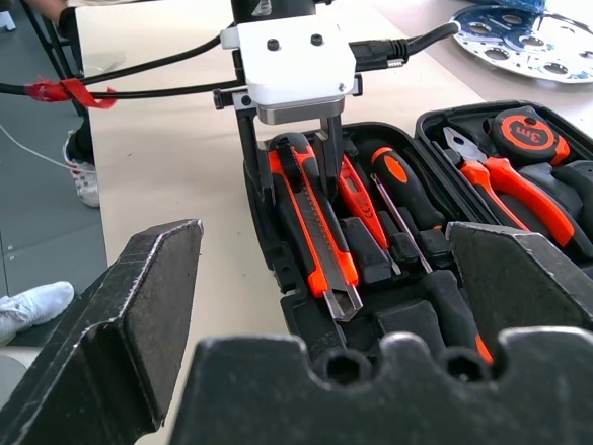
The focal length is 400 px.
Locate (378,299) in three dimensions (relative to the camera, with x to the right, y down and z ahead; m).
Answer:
(0.049, 0.045, 0.237)

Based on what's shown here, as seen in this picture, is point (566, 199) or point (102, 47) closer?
point (566, 199)

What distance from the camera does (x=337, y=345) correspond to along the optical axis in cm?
21.5

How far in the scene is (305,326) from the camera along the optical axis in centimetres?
22.5

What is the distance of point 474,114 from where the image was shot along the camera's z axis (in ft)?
1.16

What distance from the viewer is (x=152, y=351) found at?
0.220 feet

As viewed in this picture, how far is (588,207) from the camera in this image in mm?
274

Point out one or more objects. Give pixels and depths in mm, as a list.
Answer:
- orange-black utility knife [319, 237]: 249 mm
- round tape [517, 134]: 326 mm

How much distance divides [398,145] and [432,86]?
128mm

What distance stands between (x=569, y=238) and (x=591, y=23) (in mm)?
444

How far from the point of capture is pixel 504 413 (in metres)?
0.04

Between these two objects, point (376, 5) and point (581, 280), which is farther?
point (376, 5)

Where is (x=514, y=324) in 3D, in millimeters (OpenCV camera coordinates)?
(40, 19, 74)

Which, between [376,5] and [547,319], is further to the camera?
[376,5]

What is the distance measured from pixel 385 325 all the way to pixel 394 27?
0.42 meters

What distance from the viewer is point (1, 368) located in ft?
1.04

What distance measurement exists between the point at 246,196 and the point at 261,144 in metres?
0.06

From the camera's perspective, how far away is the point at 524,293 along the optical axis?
0.233 ft
